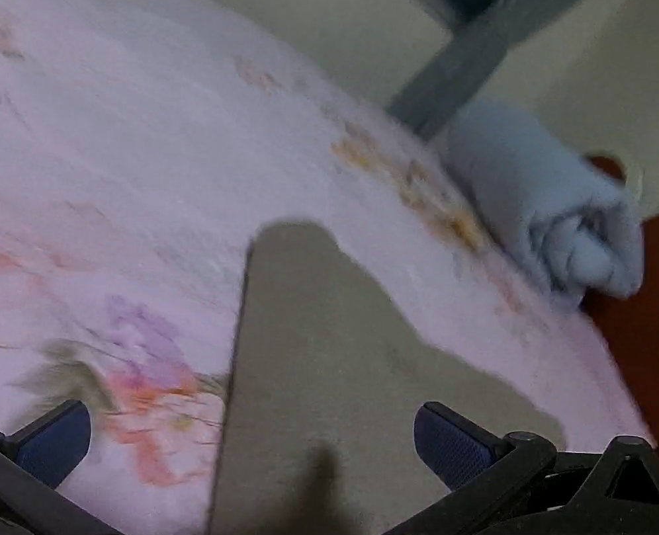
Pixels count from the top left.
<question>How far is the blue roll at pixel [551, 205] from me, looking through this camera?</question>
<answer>102.5 cm</answer>
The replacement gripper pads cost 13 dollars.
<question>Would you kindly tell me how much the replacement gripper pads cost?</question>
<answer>13 dollars</answer>
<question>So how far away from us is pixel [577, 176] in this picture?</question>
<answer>102.1 cm</answer>
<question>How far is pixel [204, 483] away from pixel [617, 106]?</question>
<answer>199.0 cm</answer>
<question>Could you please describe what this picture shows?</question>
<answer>A gripper's two fingers are over a flat greyish-brown piece lying on a pale pink floral fabric surface, with a rolled light blue cloth near the far edge.</answer>
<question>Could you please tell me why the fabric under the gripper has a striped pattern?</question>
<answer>It isn't striped; it has a floral pattern.</answer>
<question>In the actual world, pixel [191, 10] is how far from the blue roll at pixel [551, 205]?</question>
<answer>84.1 cm</answer>
